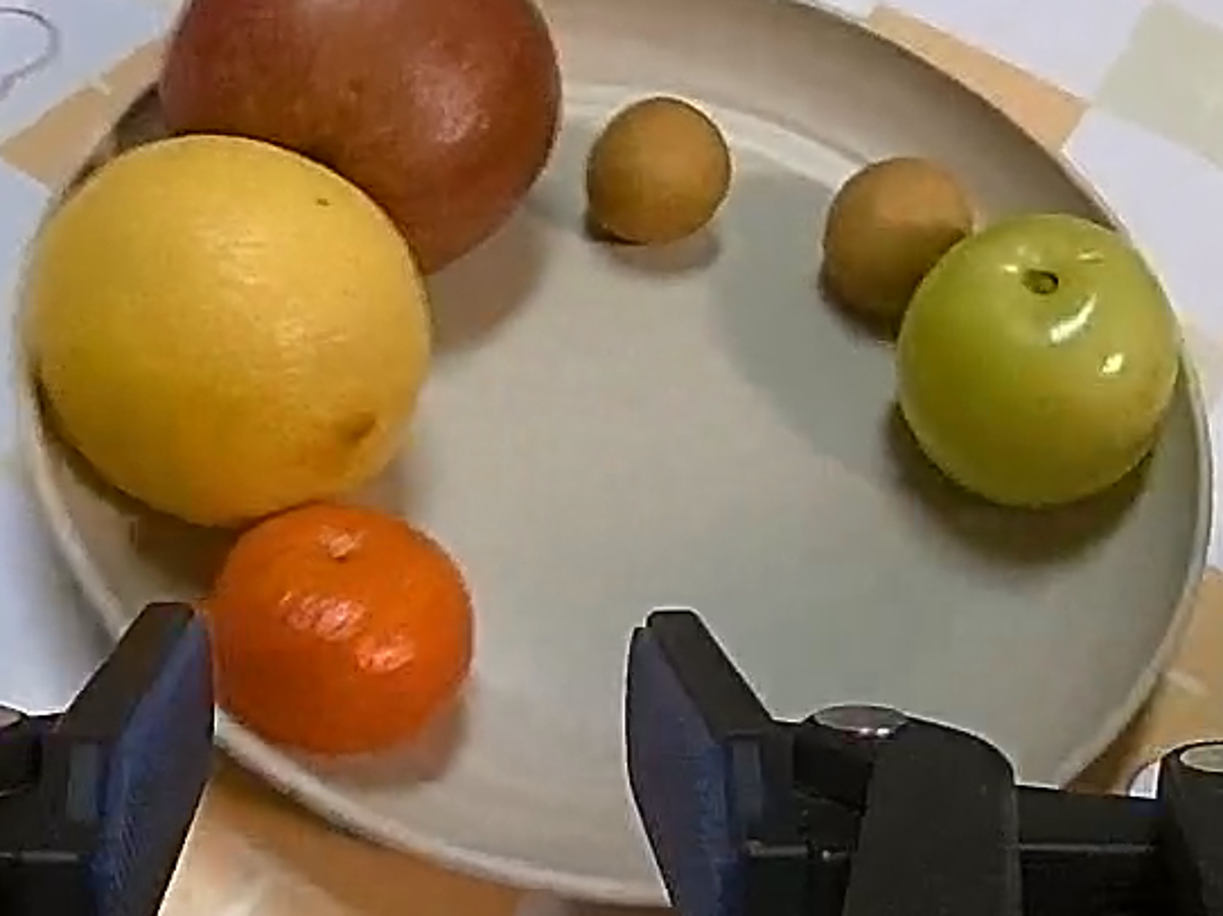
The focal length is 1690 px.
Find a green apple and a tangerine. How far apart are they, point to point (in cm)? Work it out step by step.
Green apple: pixel (1039, 362), depth ≈ 25.2 cm
Tangerine: pixel (339, 626), depth ≈ 21.8 cm
Difference across the image ≈ 11.2 cm
Depth difference = 25.2 − 21.8 = 3.4 cm
Straight-line distance = √(difference across the image² + depth difference²) = √(11.2² + 3.4²) = 11.7 cm
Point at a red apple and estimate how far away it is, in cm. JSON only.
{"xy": [368, 68], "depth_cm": 26.0}
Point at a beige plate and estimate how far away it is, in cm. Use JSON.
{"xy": [673, 486], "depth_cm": 27.2}
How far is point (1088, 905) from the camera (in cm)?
9.7
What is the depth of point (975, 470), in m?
0.260
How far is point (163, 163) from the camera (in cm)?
24.0
